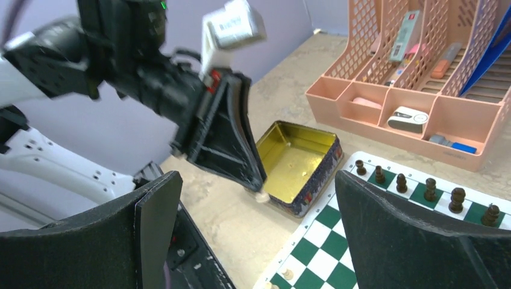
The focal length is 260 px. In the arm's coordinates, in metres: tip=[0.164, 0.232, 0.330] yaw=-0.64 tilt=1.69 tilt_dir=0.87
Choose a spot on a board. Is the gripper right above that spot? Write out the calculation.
Board: at (313, 255)
Going straight down, the gripper lands: below the picture
Error right in the picture ≈ -0.050 m
Error up in the picture ≈ 0.090 m
Picture right, in the arm's axes = (cos(yaw), sin(yaw)) = (cos(-0.64), sin(-0.64)) = (0.802, -0.597)
Picture up, in the arm's axes = (-sin(yaw), cos(yaw)) = (0.597, 0.802)
Move = error right · picture right + error up · picture up = -0.050 · (0.802, -0.597) + 0.090 · (0.597, 0.802) = (0.014, 0.102) m
New position = tip + move = (0.164, 0.232) + (0.014, 0.102) = (0.178, 0.334) m
Length of the move = √(0.014² + 0.102²) = 0.103 m
Lined up (within 0.02 m)? 0.103 ≥ 0.02, so no
